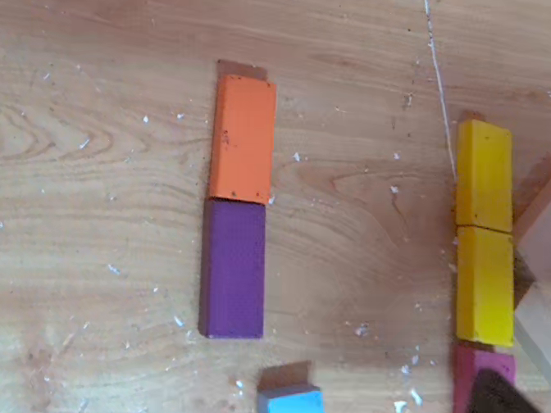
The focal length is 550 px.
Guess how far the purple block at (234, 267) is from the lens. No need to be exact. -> I'd say 11 inches.
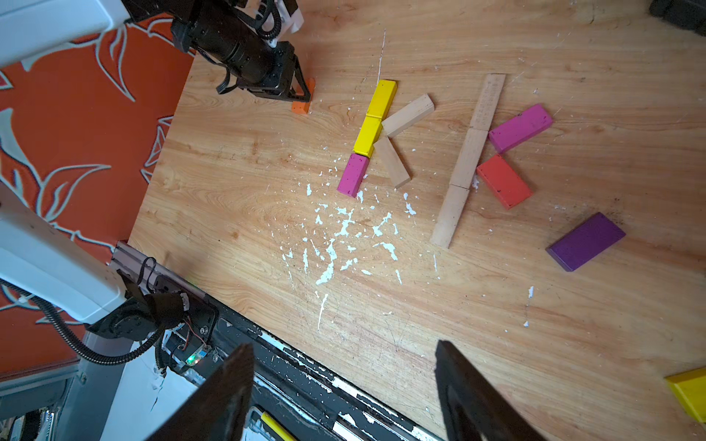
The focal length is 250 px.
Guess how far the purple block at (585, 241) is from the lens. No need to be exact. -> I'd say 10 inches.
